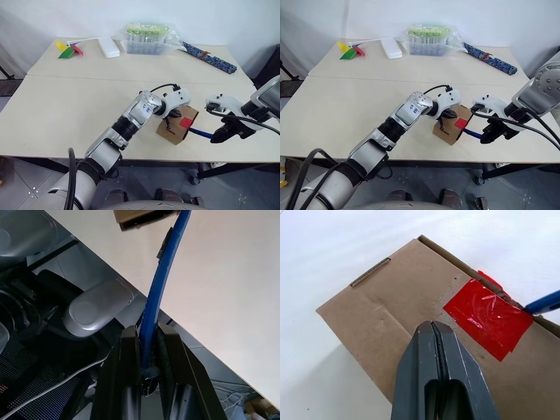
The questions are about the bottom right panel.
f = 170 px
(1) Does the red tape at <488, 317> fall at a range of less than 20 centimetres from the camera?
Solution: Yes
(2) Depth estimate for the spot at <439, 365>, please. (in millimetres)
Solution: Roughly 61 millimetres from the viewpoint.
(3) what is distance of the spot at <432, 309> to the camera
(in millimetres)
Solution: Close to 112 millimetres.
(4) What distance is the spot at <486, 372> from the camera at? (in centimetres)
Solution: About 9.6 centimetres from the camera.
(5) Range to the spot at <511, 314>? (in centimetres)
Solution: I'd estimate 10.9 centimetres.
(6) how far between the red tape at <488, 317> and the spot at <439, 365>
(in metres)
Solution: I get 0.063 metres.
